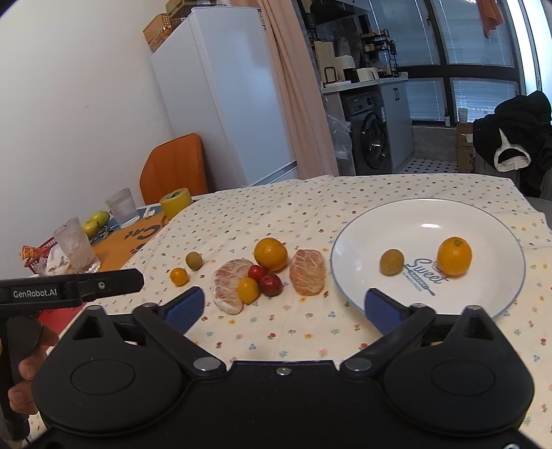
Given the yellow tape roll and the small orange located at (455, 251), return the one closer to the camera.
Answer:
The small orange
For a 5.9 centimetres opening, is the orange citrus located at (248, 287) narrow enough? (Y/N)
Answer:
Y
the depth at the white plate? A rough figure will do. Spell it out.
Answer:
Twenty-nine centimetres
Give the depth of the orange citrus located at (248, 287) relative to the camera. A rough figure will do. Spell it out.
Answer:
Twenty-eight centimetres
